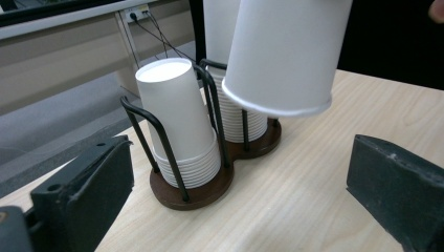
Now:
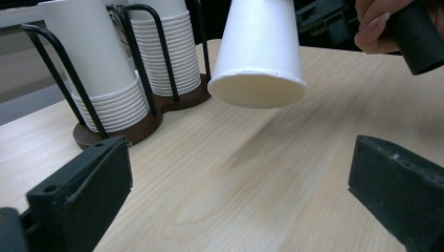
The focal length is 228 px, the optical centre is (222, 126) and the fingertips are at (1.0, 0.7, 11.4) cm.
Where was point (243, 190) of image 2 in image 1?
out of view
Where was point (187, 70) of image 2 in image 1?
[259, 116]
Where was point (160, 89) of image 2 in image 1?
[233, 136]
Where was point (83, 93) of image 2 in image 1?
[171, 159]
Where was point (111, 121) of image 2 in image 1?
[191, 180]
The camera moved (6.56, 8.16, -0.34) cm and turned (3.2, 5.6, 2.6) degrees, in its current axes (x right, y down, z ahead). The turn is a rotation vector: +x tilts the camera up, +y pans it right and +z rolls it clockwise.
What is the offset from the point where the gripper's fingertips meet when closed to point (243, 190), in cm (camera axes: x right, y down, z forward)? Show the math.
Same point in image 1: out of view, so can't triangulate
Depth by eye ~ 18.6 cm
Right of the camera = (x - centre x) * depth / focal length = (243 - 222) * 18.6 / 228 = 1.7 cm
Down from the camera = (y - centre y) * depth / focal length = (190 - 126) * 18.6 / 228 = 5.2 cm
Offset = (right, down, depth) - fingertips = (1.7, 5.2, 18.6) - (1.0, 0.7, 11.4) = (0.7, 4.5, 7.2) cm
Between the fingers? no
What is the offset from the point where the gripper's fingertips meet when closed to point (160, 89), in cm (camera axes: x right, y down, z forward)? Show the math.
Same point in image 1: (233, 136)
Lens distortion: small
Without the rotation = (233, 136) rotated by (-3.2, -5.6, -2.6) degrees = (211, 149)
Disparity in y = 149 - 89 = 60 px
Pixels from centre = 149 - 126 = 23 px
Depth = (focal length * move down - pixels from centre * move ahead) / disparity = (228 * 8.16 - 23 * (-0.34)) / 60 = (1860.48 - (-7.82)) / 60 = 1868.3 / 60 = 31.1 cm
Right of the camera = (x - centre x) * depth / focal length = (160 - 222) * 31.1 / 228 = -8.5 cm
Down from the camera = (y - centre y) * depth / focal length = (89 - 126) * 31.1 / 228 = -5.0 cm
Offset = (right, down, depth) - fingertips = (-8.5, -5.0, 31.1) - (1.0, 0.7, 11.4) = (-9.5, -5.7, 19.7) cm
Between the fingers? no
